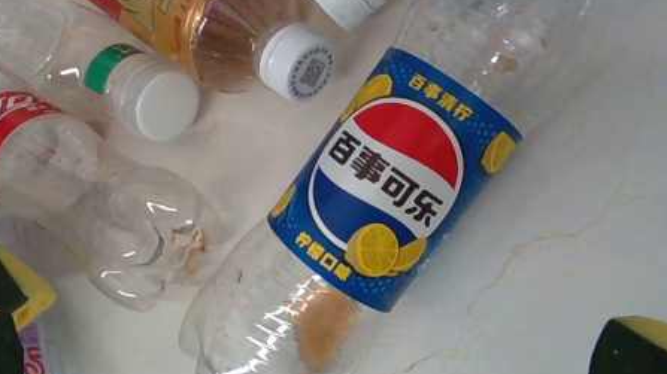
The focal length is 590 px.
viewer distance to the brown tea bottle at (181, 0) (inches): 10.0
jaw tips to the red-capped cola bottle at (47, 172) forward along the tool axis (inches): 7.3
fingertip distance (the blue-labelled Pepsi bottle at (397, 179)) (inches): 4.0
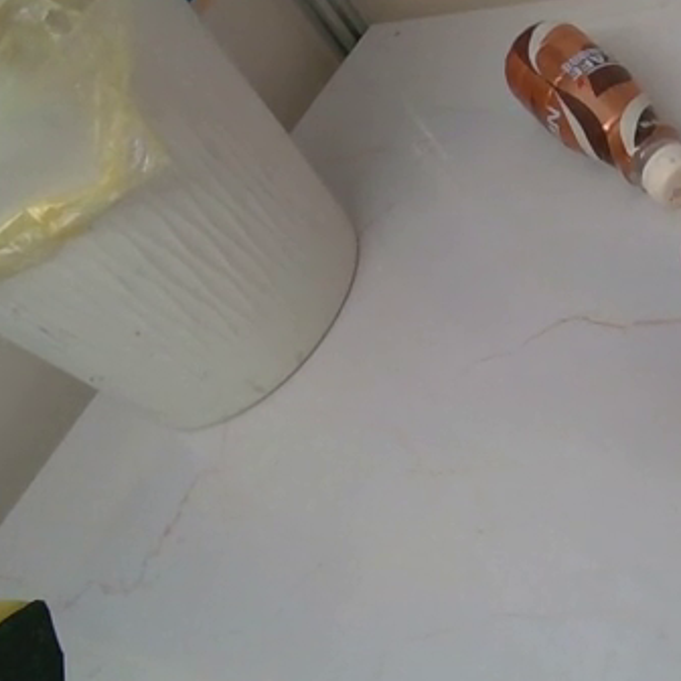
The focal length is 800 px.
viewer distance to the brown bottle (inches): 18.5
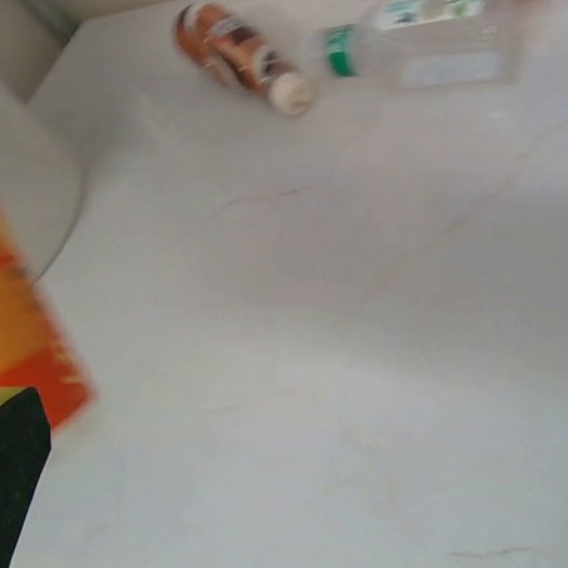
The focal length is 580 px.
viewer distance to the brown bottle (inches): 19.3
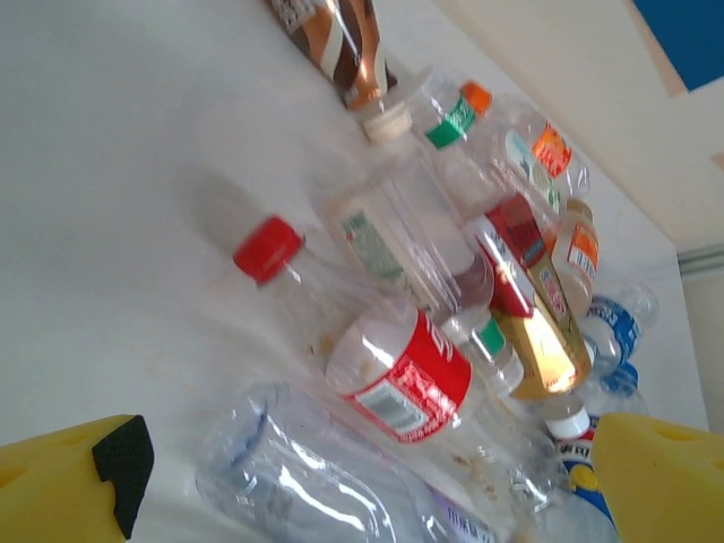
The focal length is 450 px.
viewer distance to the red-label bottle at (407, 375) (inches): 8.0
